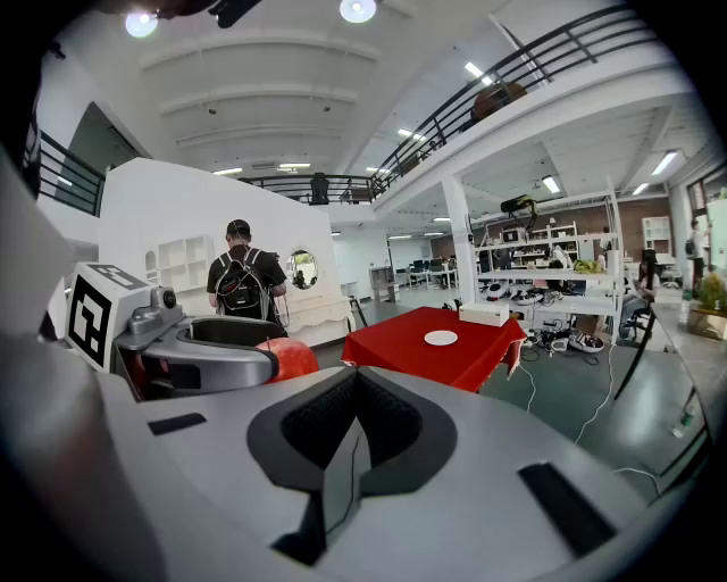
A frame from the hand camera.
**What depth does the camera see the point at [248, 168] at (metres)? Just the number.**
5.08

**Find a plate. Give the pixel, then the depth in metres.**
[442, 338], 0.75 m

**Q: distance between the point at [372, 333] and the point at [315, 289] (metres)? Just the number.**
1.62

